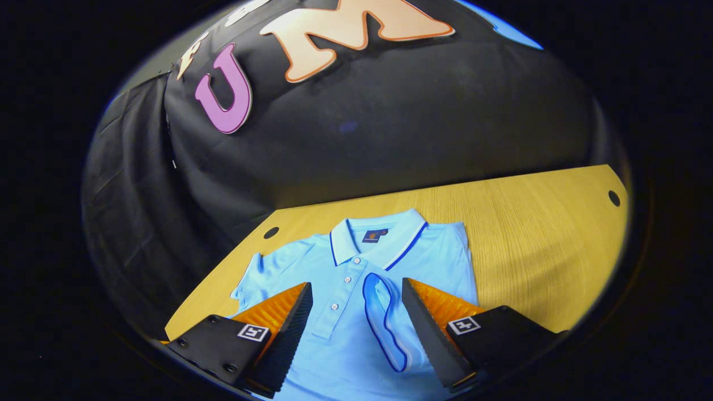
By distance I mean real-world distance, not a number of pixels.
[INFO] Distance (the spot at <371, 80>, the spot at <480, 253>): 0.349 m
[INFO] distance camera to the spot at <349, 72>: 0.256 m
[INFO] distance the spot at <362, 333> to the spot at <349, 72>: 0.442 m
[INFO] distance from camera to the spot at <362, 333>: 0.147 m
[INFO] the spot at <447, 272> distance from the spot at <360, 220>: 0.210 m
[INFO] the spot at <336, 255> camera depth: 0.290 m
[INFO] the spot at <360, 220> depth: 0.361 m
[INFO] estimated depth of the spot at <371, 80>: 0.258 m
